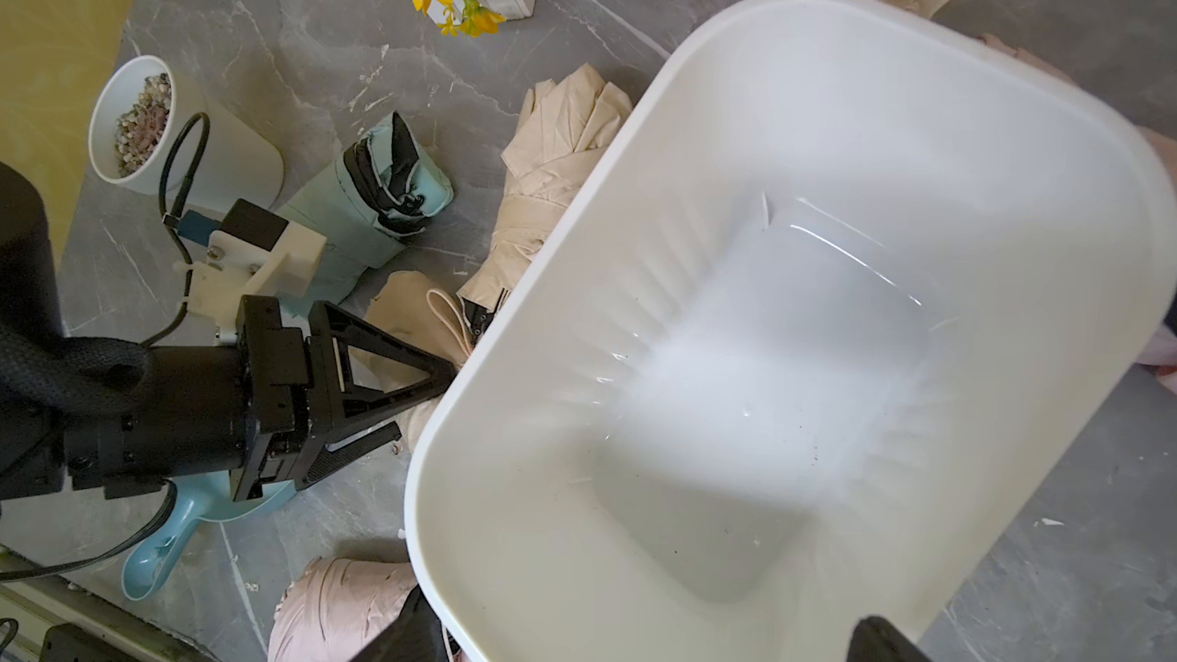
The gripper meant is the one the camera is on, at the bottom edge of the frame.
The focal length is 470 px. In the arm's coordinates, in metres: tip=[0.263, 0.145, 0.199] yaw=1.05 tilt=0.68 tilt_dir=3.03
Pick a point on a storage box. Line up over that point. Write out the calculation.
Storage box: at (963, 130)
Spot straight below the gripper: (733, 518)
Offset right in the image ≈ 0.094 m
Offset up in the image ≈ 0.139 m
Image right, in the arm's axes = (cos(yaw), sin(yaw)) = (cos(1.05), sin(1.05)) = (0.498, 0.867)
Image up, in the arm's axes = (-sin(yaw), cos(yaw)) = (-0.867, 0.498)
Move = offset right * image right + offset up * image up = 0.094 * (0.498, 0.867) + 0.139 * (-0.867, 0.498) = (-0.074, 0.151) m
Goal = tip + move = (0.263, 0.145) + (-0.074, 0.151) = (0.189, 0.296) m
Length of the move = sqrt((-0.074)^2 + 0.151^2) = 0.168 m
Lined up before the move (within 0.02 m)? 0.168 >= 0.02, so no
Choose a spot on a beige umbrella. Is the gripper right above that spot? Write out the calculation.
Beige umbrella: at (398, 304)
Spot straight below the gripper: (733, 518)
Offset right in the image ≈ -0.203 m
Offset up in the image ≈ 0.122 m
Image right, in the arm's axes = (cos(yaw), sin(yaw)) = (cos(1.05), sin(1.05)) = (0.498, 0.867)
Image up, in the arm's axes = (-sin(yaw), cos(yaw)) = (-0.867, 0.498)
Move = offset right * image right + offset up * image up = -0.203 * (0.498, 0.867) + 0.122 * (-0.867, 0.498) = (-0.207, -0.115) m
Goal = tip + move = (0.263, 0.145) + (-0.207, -0.115) = (0.056, 0.030) m
Length of the move = sqrt((-0.207)^2 + (-0.115)^2) = 0.237 m
Lined up (within 0.02 m)? 0.237 >= 0.02, so no
